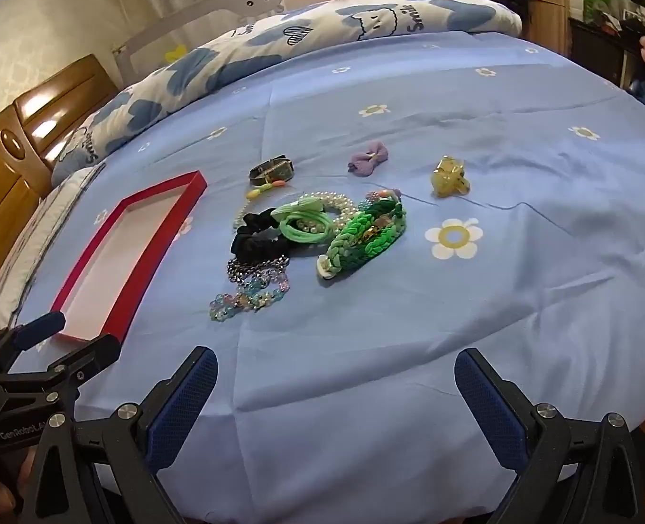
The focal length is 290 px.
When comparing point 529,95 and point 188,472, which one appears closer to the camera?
point 188,472

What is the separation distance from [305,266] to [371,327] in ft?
0.276

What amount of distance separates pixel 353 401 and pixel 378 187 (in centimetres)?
21.1

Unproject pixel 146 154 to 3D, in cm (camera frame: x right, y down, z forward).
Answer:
(-47.5, -28.9, 64.4)

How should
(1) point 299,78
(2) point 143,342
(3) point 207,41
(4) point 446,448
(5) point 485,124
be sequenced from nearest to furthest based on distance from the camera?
1. (4) point 446,448
2. (2) point 143,342
3. (5) point 485,124
4. (1) point 299,78
5. (3) point 207,41

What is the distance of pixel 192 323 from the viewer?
0.237m

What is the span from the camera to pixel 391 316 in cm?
18.9

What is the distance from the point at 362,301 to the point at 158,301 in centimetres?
21.3

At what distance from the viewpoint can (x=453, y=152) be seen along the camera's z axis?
29.6cm

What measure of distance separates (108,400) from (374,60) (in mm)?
848

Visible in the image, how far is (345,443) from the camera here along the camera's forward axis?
14.5 centimetres

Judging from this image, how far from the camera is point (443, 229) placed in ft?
0.736

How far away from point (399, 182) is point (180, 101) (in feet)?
3.034

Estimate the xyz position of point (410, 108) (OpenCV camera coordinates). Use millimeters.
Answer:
(136, -240, 396)

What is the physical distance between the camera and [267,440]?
15.7 centimetres

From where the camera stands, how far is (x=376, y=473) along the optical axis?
131 millimetres

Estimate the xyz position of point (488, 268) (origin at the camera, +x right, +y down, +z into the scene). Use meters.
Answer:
(0.118, 0.004, 0.184)

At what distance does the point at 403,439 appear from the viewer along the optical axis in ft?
0.453

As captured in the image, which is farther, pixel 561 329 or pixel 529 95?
pixel 529 95

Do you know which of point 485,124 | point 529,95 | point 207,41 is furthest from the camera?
point 207,41

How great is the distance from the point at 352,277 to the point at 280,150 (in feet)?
0.880

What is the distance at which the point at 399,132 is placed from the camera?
1.160 ft

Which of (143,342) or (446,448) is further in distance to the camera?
(143,342)
